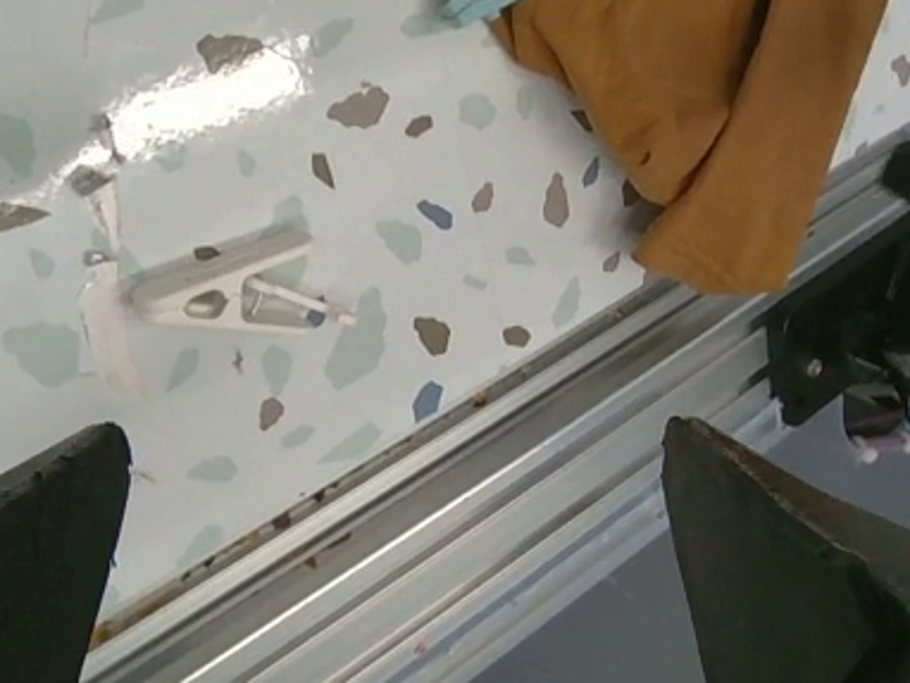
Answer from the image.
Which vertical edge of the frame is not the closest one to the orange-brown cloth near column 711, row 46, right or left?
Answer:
Left
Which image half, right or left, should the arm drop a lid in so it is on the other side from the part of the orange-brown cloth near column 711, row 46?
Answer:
Left
